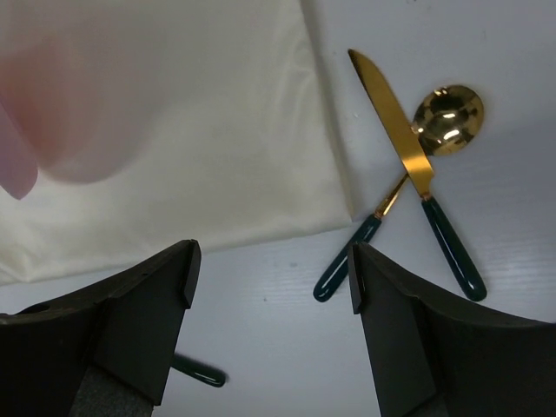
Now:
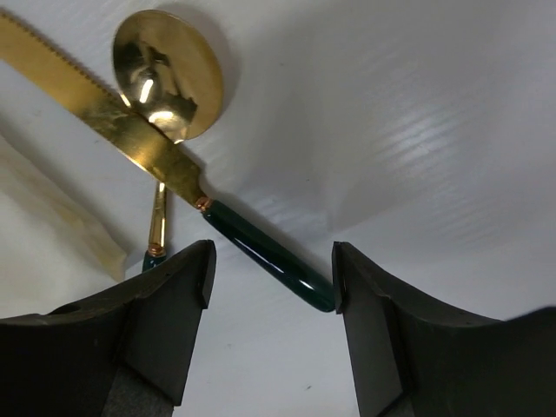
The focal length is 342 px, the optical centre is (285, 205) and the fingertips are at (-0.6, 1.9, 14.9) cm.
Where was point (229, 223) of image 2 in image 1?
[435, 213]
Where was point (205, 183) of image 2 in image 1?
[432, 184]
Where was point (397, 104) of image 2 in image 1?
out of view
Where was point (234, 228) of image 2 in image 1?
[436, 216]
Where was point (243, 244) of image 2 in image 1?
[438, 229]
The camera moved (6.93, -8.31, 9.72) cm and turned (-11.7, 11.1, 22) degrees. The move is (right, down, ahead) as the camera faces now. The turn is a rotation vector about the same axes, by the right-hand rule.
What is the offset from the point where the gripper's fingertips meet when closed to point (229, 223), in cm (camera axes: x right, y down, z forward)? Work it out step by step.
In image 1: (435, 213)
Lens distortion: small
Without the rotation = (435, 213) rotated by (11.7, -11.1, -22) degrees = (345, 102)
Parallax in y = 102 − 223 = -121 px
Pixels from centre = 102 − 205 = -103 px
Depth = (focal length × move down − pixels from centre × move ahead) / parallax = (342 × (-8.31) − (-103) × 9.72) / (-121) = (-2842.02 − (-1001.16)) / (-121) = -1840.86 / (-121) = 15.2 cm
Right of the camera = (x − centre x) × depth / focal length = (229 − 285) × 15.2 / 342 = -2.5 cm
Down from the camera = (y − centre y) × depth / focal length = (223 − 205) × 15.2 / 342 = 0.8 cm
From the fingertips = (right, down, depth) − fingertips = (-2.5, 0.8, 15.2) − (-0.6, 1.9, 14.9) = (-1.9, -1.1, 0.3) cm
Between the fingers? maybe
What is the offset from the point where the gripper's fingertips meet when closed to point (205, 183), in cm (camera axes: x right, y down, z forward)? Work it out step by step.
In image 1: (432, 184)
Lens distortion: small
Without the rotation = (432, 184) rotated by (11.7, -11.1, -22) degrees = (334, 75)
Parallax in x = 334 − 205 = 129 px
Pixels from centre = 334 − 285 = 49 px
Depth = (focal length × move right − pixels from centre × move ahead) / parallax = (342 × 6.93 − 49 × 9.72) / 129 = (2370.06 − 476.28) / 129 = 1893.78 / 129 = 14.7 cm
Right of the camera = (x − centre x) × depth / focal length = (205 − 285) × 14.7 / 342 = -3.4 cm
Down from the camera = (y − centre y) × depth / focal length = (183 − 205) × 14.7 / 342 = -0.9 cm
From the fingertips = (right, down, depth) − fingertips = (-3.4, -0.9, 14.7) − (-0.6, 1.9, 14.9) = (-2.8, -2.8, -0.2) cm
Between the fingers? no
